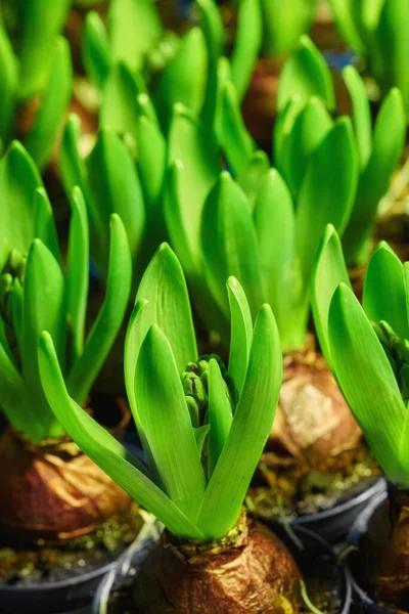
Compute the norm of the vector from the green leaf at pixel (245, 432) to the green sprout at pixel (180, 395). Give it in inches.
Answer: 1.1 in
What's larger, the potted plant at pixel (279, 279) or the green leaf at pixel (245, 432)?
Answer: The potted plant
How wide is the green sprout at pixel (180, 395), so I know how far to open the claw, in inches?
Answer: 3.1 in
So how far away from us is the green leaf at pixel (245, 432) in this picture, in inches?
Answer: 20.7 in
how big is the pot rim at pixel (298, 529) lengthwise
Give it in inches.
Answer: 3.8 in
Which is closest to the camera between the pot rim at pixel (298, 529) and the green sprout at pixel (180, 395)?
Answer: The green sprout
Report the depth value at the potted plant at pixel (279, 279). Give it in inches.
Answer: 25.2 in
